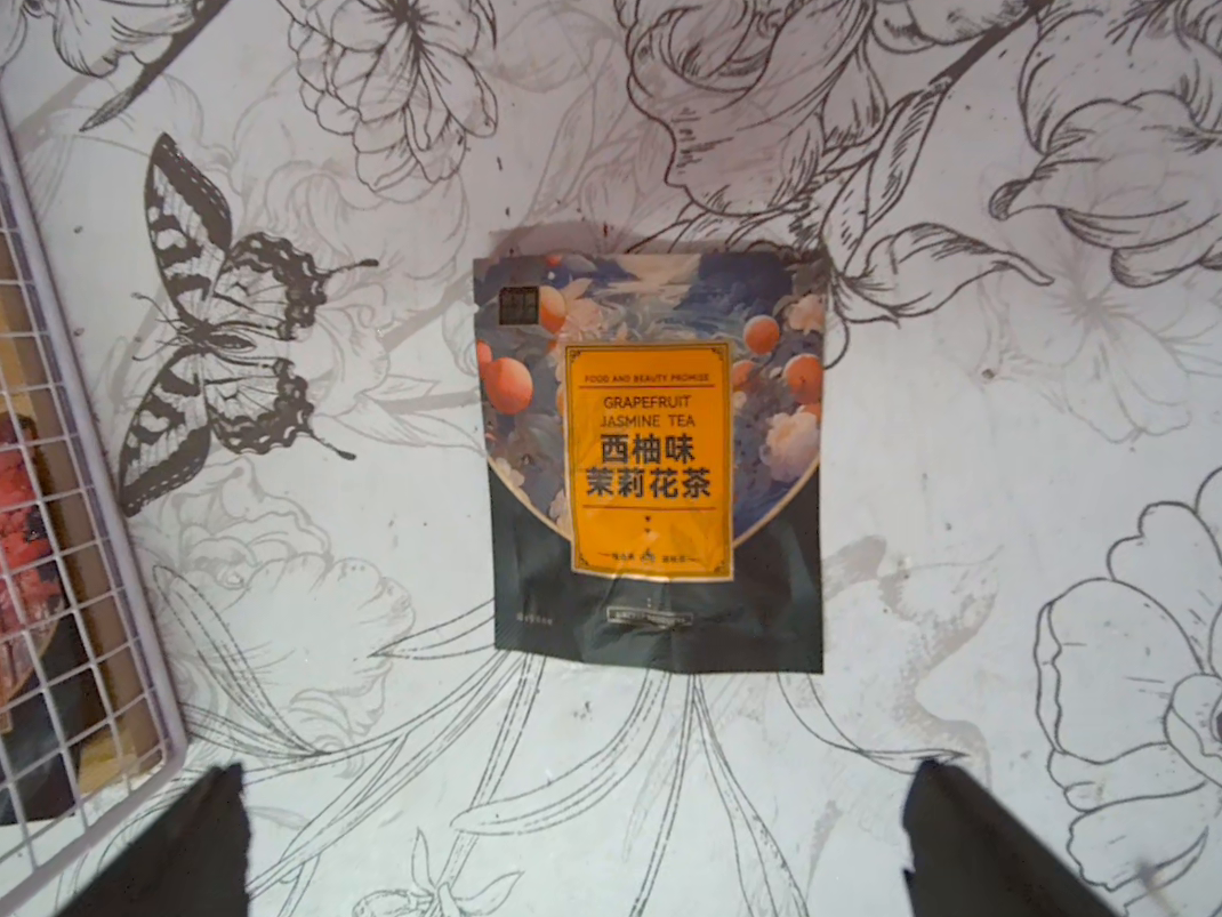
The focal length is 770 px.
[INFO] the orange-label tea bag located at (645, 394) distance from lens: 174 mm.
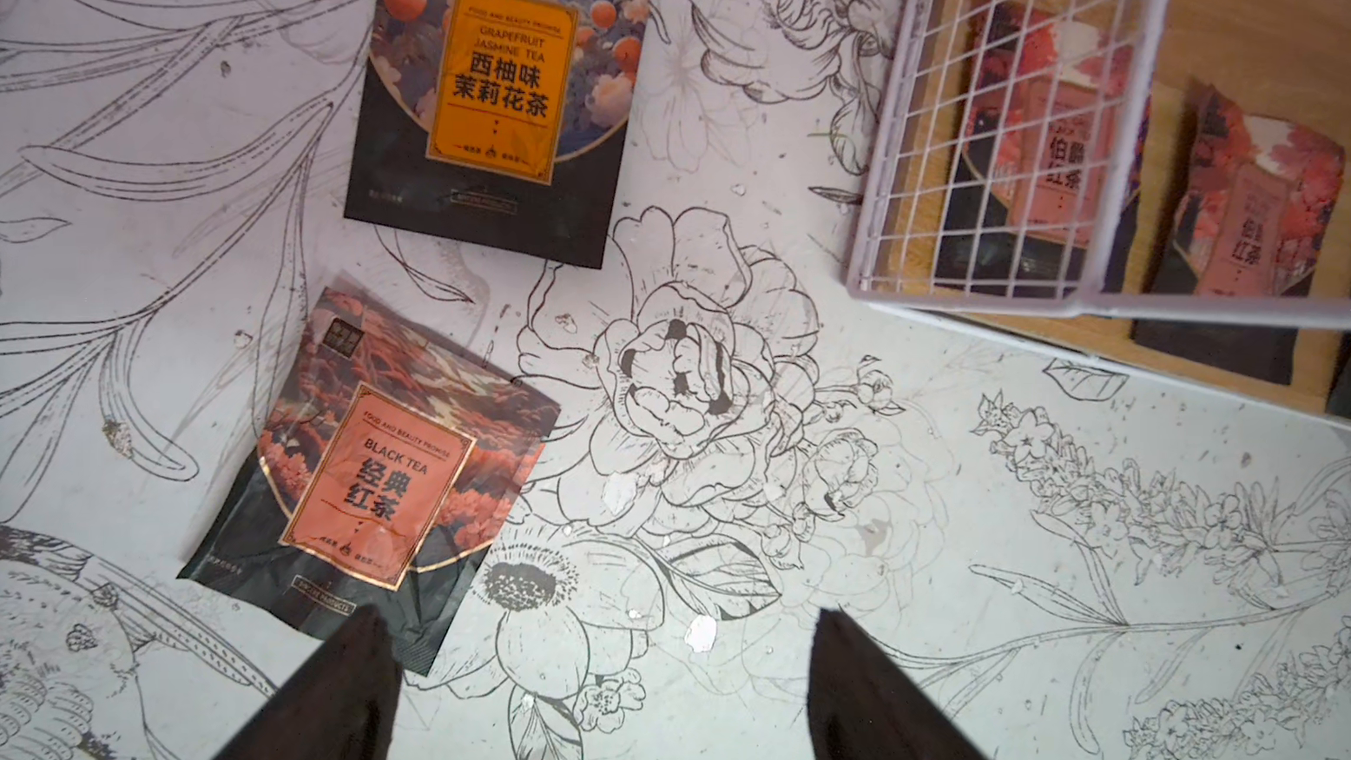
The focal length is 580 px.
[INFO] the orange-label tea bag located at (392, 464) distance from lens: 172 mm.
